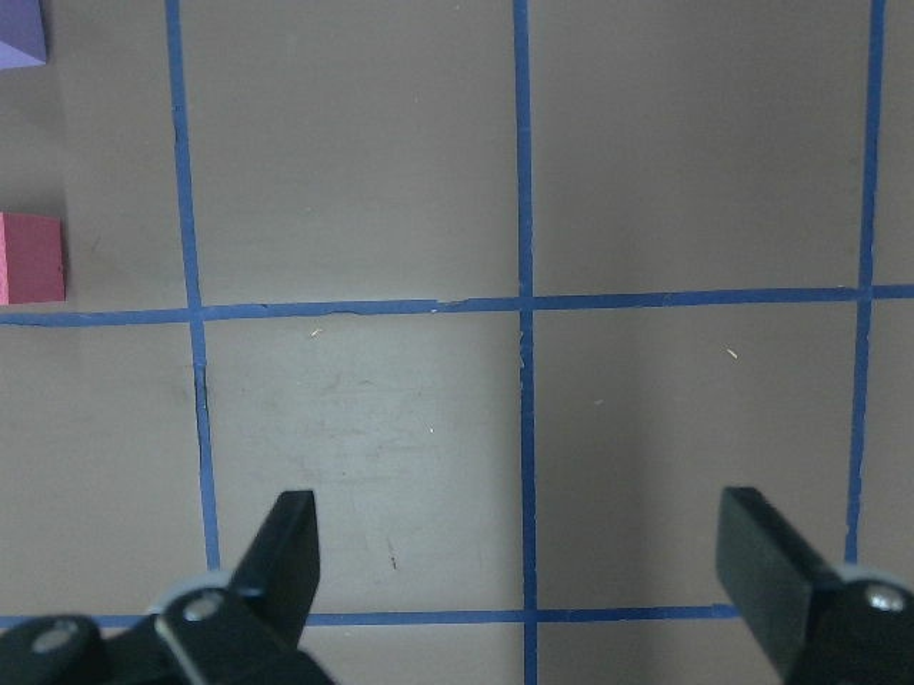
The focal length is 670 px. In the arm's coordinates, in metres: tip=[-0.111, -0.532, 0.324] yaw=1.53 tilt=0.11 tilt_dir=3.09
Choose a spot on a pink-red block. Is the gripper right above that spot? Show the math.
Pink-red block: at (30, 239)
Going straight down, the gripper lands at: (495, 348)
Error right in the image: about -0.316 m
Error up in the image: about 0.082 m
Image right, in the arm's axes = (cos(yaw), sin(yaw)) = (cos(1.53), sin(1.53)) = (0.041, 0.999)
Image up, in the arm's axes = (-sin(yaw), cos(yaw)) = (-0.999, 0.041)
Move = error right * image right + error up * image up = -0.316 * (0.041, 0.999) + 0.082 * (-0.999, 0.041) = (-0.095, -0.312) m
Goal = tip + move = (-0.111, -0.532) + (-0.095, -0.312) = (-0.206, -0.844) m
Length of the move = sqrt((-0.095)^2 + (-0.312)^2) = 0.326 m
Lined up (within 0.02 m)? 0.326 >= 0.02, so no
